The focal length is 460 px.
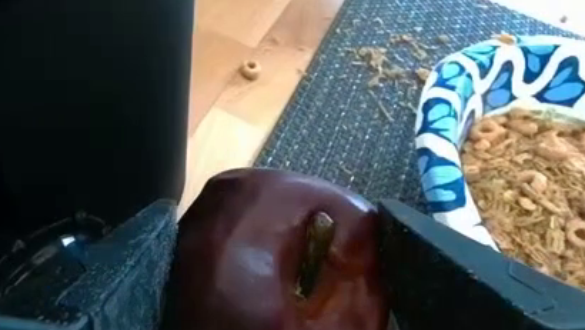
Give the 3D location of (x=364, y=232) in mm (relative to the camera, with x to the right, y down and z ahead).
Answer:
(15, 14, 103)

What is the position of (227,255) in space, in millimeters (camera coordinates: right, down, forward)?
(-13, 18, 94)

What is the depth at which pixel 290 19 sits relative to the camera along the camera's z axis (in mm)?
266

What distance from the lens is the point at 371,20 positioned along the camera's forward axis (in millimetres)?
281

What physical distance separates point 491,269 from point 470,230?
0.271ft

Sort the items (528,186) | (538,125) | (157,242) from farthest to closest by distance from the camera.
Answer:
(538,125) > (528,186) > (157,242)

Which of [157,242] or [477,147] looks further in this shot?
[477,147]

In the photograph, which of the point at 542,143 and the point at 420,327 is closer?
the point at 420,327

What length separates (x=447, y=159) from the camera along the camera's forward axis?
170 mm

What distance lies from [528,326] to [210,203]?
6.3cm

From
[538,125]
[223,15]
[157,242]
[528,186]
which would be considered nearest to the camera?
[157,242]

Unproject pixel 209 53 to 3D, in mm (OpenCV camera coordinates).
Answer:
(-44, -58, 234)

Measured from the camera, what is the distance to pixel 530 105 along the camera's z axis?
0.238m

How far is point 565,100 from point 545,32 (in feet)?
0.325

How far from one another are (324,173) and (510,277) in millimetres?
135

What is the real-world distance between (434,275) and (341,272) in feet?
0.065

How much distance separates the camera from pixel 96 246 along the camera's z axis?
76 millimetres

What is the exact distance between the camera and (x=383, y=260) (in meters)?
0.105

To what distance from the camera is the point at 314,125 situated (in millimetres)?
222

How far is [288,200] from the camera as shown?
0.335 ft

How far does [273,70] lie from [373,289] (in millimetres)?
160

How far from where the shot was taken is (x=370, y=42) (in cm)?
26.9

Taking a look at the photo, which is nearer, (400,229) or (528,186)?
(400,229)
